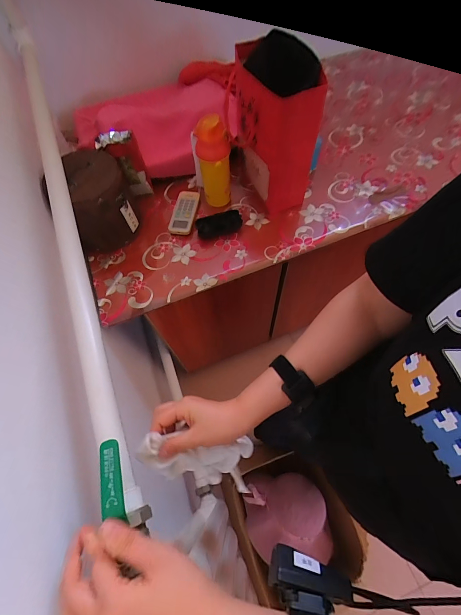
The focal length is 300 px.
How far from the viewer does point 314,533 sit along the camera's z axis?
0.889m

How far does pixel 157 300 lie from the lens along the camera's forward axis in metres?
0.683

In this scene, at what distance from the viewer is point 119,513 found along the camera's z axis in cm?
27.5

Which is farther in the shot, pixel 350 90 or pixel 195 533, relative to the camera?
pixel 350 90

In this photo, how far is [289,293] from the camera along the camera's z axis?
1025 mm

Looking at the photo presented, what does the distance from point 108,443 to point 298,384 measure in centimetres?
22.1

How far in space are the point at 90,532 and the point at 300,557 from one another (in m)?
0.192

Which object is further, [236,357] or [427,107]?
[236,357]

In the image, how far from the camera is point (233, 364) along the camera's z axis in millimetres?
1347

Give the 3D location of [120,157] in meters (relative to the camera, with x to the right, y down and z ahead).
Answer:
(-0.251, -0.341, 0.672)

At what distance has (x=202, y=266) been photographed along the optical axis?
69.5cm

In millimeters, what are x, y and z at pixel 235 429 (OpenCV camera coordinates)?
(6, 151, 366)

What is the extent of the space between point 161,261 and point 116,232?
0.385 ft

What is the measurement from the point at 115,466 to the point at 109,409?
84mm

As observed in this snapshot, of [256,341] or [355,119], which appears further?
[256,341]

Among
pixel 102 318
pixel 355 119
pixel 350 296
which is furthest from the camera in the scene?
pixel 355 119

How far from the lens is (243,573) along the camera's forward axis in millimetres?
738

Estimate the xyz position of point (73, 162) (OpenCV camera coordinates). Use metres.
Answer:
(-0.329, -0.303, 0.618)

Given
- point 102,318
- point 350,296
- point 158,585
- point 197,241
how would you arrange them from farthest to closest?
point 197,241 → point 102,318 → point 350,296 → point 158,585

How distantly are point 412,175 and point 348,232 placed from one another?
0.248 meters

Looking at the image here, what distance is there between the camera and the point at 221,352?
1264 mm

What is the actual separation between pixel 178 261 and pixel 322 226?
359 millimetres

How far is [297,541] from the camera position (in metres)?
0.935
